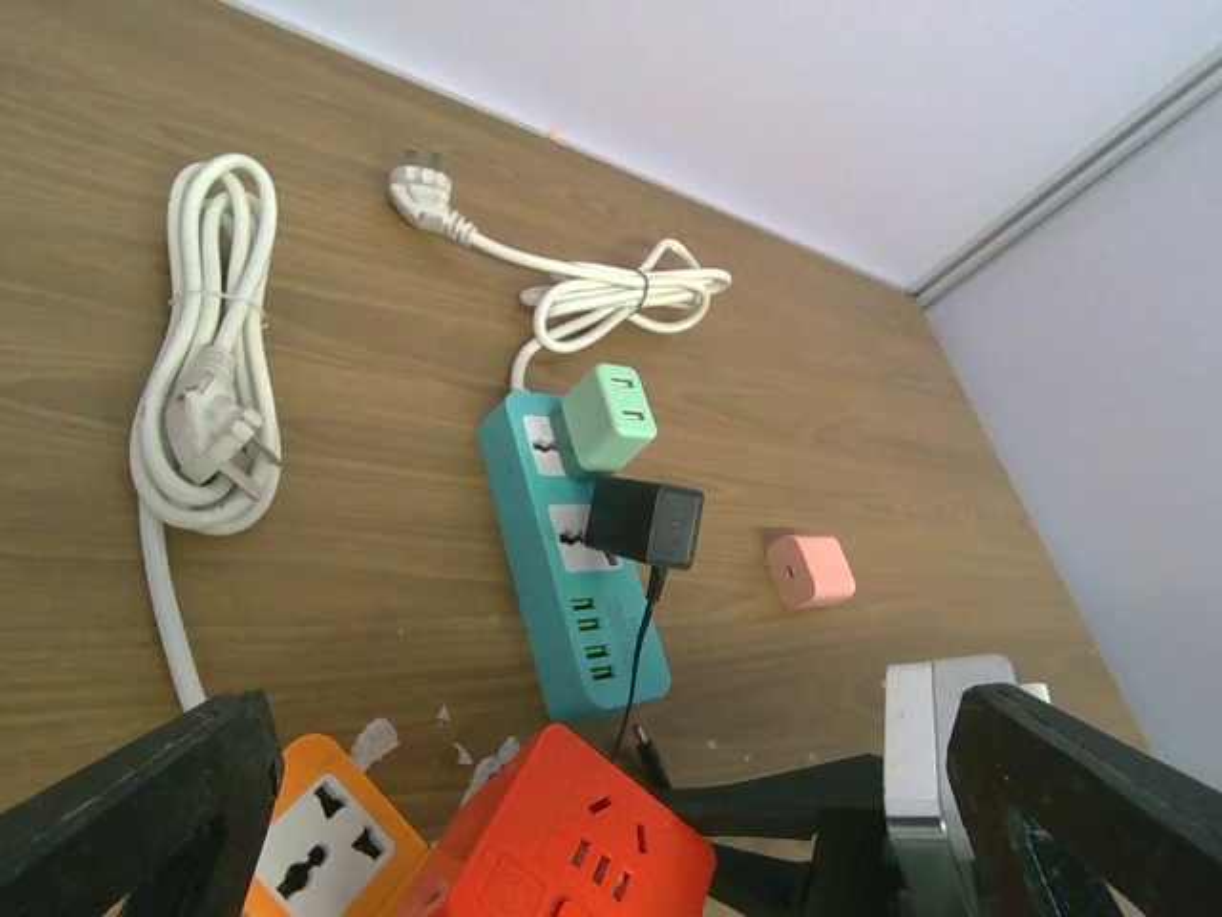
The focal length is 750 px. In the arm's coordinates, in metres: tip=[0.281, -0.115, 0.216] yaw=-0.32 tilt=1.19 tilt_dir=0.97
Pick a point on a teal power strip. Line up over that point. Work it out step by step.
Teal power strip: pixel (579, 593)
Where the gripper would land: (253, 901)
Gap right in the picture ≈ 0.105 m
Gap up in the picture ≈ 0.129 m
Picture right, in the arm's axes = (cos(yaw), sin(yaw)) = (cos(-0.32), sin(-0.32)) = (0.949, -0.315)
Picture up, in the arm's axes = (-sin(yaw), cos(yaw)) = (0.315, 0.949)
Move = gap right * picture right + gap up * picture up = 0.105 * (0.949, -0.315) + 0.129 * (0.315, 0.949) = (0.140, 0.089) m
Goal = tip + move = (0.281, -0.115) + (0.140, 0.089) = (0.421, -0.026) m
Length of the move = sqrt(0.140^2 + 0.089^2) = 0.166 m
Lined up before moving (within 0.02 m)? 0.166 >= 0.02, so no
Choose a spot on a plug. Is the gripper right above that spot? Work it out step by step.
Plug: pixel (210, 428)
Where the gripper would land: (253, 901)
Gap right in the picture ≈ -0.056 m
Gap up in the picture ≈ 0.144 m
Picture right, in the arm's axes = (cos(yaw), sin(yaw)) = (cos(-0.32), sin(-0.32)) = (0.949, -0.315)
Picture up, in the arm's axes = (-sin(yaw), cos(yaw)) = (0.315, 0.949)
Move = gap right * picture right + gap up * picture up = -0.056 * (0.949, -0.315) + 0.144 * (0.315, 0.949) = (-0.008, 0.154) m
Goal = tip + move = (0.281, -0.115) + (-0.008, 0.154) = (0.273, 0.039) m
Length of the move = sqrt((-0.008)^2 + 0.154^2) = 0.154 m
Lined up (within 0.02 m)? 0.154 >= 0.02, so no
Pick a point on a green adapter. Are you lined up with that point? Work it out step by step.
Green adapter: pixel (604, 419)
Where the gripper would land: (253, 901)
Gap right in the picture ≈ 0.090 m
Gap up in the picture ≈ 0.194 m
Picture right, in the arm's axes = (cos(yaw), sin(yaw)) = (cos(-0.32), sin(-0.32)) = (0.949, -0.315)
Picture up, in the arm's axes = (-sin(yaw), cos(yaw)) = (0.315, 0.949)
Move = gap right * picture right + gap up * picture up = 0.090 * (0.949, -0.315) + 0.194 * (0.315, 0.949) = (0.147, 0.156) m
Goal = tip + move = (0.281, -0.115) + (0.147, 0.156) = (0.428, 0.041) m
Length of the move = sqrt(0.147^2 + 0.156^2) = 0.214 m
Lined up (within 0.02 m)? 0.214 >= 0.02, so no
